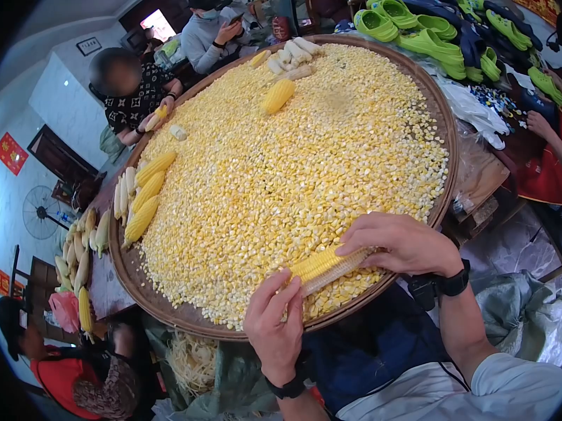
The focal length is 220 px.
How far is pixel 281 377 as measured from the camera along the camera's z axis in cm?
24.7

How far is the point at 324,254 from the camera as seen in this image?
316 mm

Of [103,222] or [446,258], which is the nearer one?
[446,258]

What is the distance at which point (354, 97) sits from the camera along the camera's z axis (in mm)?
526

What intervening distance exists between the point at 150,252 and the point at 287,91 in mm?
659

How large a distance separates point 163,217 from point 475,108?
0.965 meters

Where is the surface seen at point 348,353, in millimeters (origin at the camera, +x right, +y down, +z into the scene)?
(164, 369, 443)

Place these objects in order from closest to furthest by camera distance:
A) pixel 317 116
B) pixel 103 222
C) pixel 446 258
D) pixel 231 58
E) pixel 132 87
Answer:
pixel 446 258 < pixel 317 116 < pixel 103 222 < pixel 132 87 < pixel 231 58

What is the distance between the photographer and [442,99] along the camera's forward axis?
350 mm

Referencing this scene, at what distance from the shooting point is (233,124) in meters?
0.666

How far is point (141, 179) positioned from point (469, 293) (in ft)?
3.015

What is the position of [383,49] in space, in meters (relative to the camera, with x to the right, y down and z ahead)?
(0.345, -0.561, 0.530)

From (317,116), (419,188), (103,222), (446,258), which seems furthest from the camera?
(103,222)

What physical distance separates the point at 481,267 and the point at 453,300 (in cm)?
80.6

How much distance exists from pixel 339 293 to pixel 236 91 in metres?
0.810

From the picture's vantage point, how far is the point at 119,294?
59.4 centimetres

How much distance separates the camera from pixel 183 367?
1.790 ft

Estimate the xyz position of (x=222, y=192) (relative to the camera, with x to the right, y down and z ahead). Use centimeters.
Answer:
(-14.8, -4.5, 53.2)

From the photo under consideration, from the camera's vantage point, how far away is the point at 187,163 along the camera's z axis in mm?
671

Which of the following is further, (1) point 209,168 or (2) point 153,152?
(2) point 153,152

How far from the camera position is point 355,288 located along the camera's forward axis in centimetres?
31.6

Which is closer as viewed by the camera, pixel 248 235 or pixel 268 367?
pixel 268 367

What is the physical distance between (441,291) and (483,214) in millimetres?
277
